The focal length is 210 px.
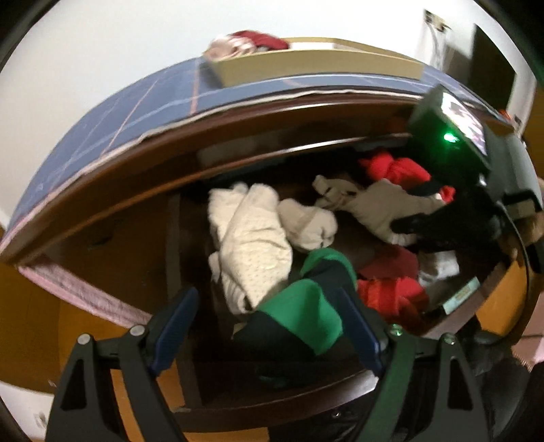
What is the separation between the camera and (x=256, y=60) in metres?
0.148

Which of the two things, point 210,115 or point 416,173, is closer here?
point 210,115

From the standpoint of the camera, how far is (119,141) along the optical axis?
0.130 metres

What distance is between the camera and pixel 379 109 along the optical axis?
143 mm

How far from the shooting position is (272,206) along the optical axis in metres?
0.186

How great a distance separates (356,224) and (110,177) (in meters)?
0.260

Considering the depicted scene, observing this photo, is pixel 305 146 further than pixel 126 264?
No

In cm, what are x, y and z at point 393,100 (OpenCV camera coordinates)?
(11.7, -12.1, 13.9)

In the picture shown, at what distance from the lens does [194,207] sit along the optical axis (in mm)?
209

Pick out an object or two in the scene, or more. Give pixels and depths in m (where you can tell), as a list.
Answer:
- shallow cardboard tray (316,65): 0.164 m
- blue checked cloth (143,105): 0.182 m
- open dark wooden drawer (272,398)

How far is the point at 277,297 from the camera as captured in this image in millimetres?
142

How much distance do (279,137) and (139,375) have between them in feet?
0.568

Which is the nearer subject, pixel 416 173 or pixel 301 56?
pixel 301 56

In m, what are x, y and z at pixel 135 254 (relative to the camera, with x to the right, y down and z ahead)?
(-0.200, 0.034, 0.279)

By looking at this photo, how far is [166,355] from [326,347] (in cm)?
10.6

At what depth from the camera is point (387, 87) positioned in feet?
0.478

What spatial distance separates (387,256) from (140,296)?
486 millimetres

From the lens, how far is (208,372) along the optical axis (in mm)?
124
